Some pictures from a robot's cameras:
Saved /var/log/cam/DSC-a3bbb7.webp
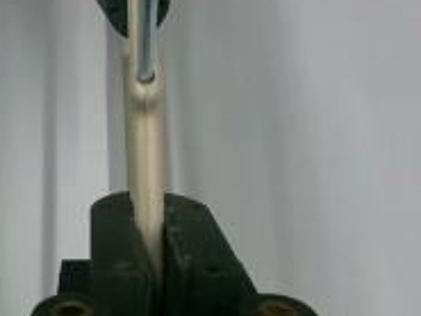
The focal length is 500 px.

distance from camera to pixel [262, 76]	25.8cm
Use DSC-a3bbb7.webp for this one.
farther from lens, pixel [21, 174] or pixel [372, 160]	pixel [372, 160]
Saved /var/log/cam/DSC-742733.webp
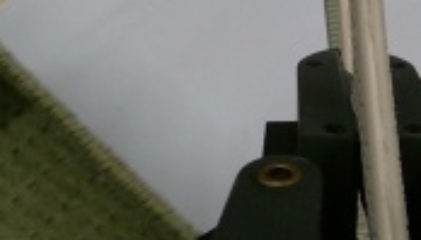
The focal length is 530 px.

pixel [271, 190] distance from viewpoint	7.4cm
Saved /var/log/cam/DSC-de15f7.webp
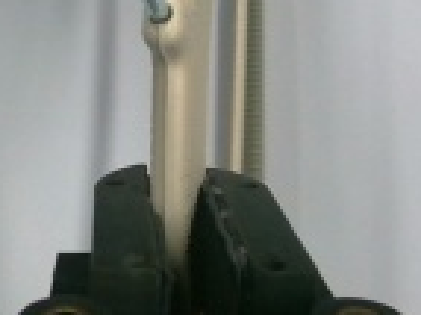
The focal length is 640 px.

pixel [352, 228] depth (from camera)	22.0cm
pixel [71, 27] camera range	21.6cm
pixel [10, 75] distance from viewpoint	20.7cm
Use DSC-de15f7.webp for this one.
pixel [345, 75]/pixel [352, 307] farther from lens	pixel [345, 75]
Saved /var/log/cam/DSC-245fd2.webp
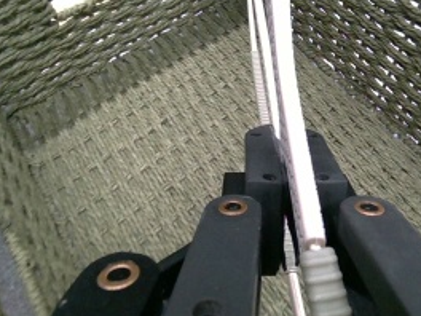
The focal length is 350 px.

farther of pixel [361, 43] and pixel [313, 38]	pixel [313, 38]
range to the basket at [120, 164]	28.3cm
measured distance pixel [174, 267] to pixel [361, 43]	22.9cm
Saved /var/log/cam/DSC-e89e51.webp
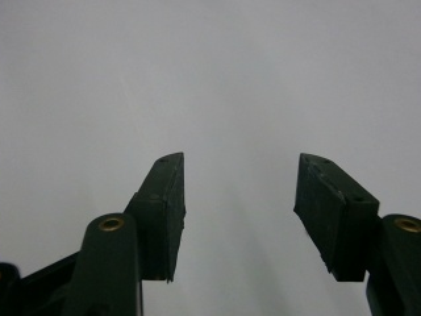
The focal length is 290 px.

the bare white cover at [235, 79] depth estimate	27.7cm
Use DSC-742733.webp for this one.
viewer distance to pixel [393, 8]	37.5cm
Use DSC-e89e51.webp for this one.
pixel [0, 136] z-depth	24.0cm
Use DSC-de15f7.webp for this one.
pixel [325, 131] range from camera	22.7cm
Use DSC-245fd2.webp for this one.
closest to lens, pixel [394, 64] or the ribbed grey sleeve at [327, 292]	the ribbed grey sleeve at [327, 292]
